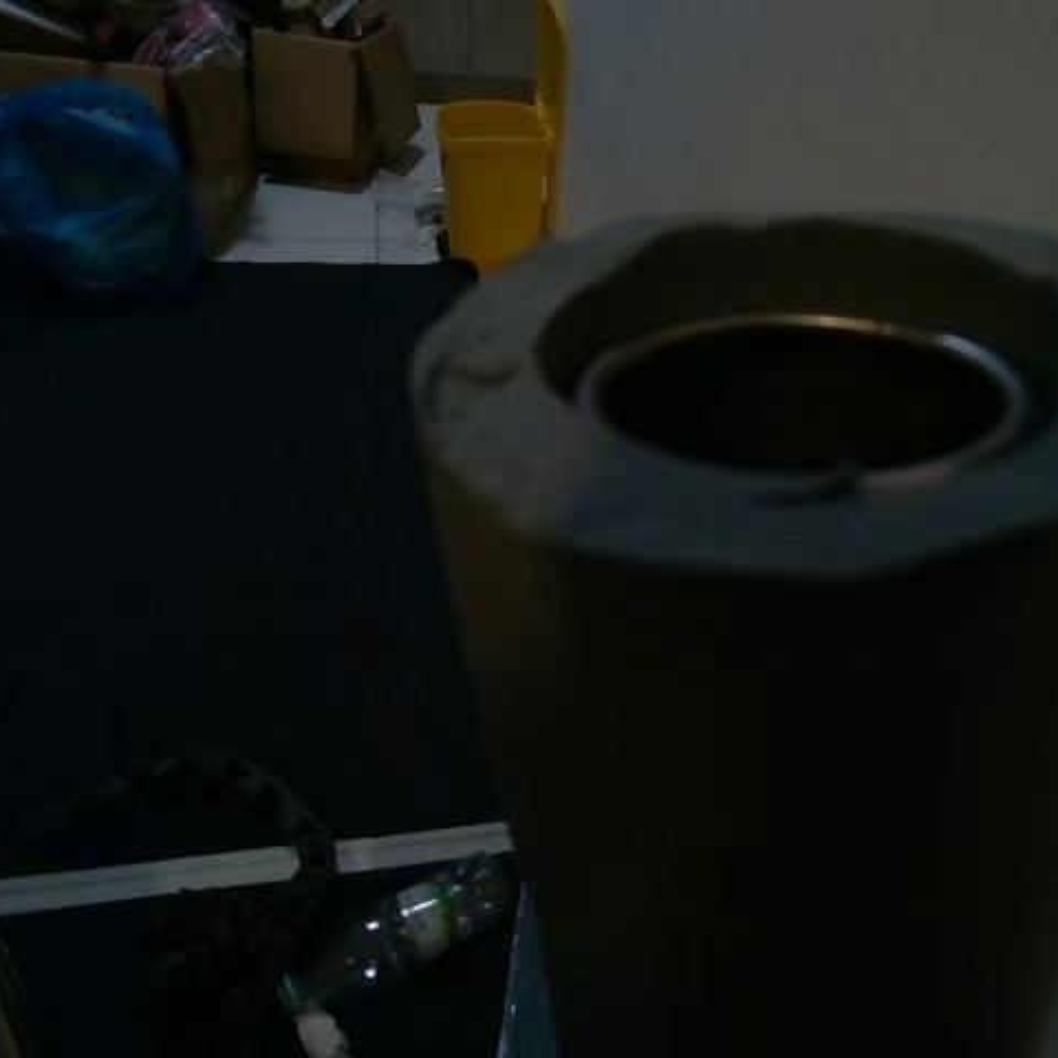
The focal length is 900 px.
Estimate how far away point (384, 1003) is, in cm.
72.2
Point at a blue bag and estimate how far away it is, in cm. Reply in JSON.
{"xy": [76, 170], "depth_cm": 136.6}
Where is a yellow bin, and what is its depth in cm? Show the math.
Position in the image: (501, 164)
Edge pixels: (446, 187), (545, 187)
Apparent size = 545 - 446 = 99 px
Real size: about 17.5 cm
Distance from the camera = focal length * real size / apparent size = 900 * 17.5 / 99 = 159.1 cm
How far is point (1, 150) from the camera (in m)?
1.347
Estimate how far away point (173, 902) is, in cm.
76.3
